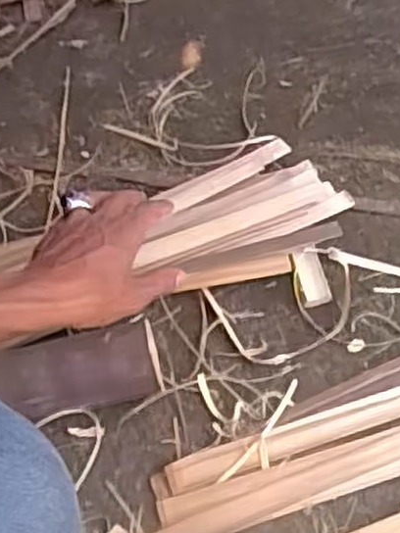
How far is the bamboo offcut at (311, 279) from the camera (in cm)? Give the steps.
Edge pixels: (299, 251), (319, 306)
Physical span ≈ 5.3 cm
Span in the image = √((319 − 299)² + (306 − 251)²) = 59 px
Focal length ≈ 750 px
Distance = focal length × physical span / span in the image = 750 × 5.3 / 59 = 67.4 cm
